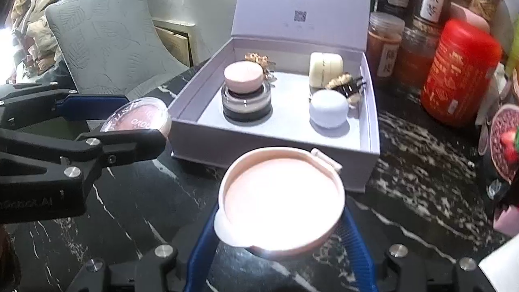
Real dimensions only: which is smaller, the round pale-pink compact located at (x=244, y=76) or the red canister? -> round pale-pink compact
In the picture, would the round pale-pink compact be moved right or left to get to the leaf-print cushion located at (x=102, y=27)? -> left
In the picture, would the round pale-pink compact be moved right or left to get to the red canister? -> right
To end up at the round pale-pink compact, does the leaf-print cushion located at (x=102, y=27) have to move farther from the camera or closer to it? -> closer
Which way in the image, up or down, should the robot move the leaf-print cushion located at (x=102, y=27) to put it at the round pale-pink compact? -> down
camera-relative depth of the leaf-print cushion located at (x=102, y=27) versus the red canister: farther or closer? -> farther
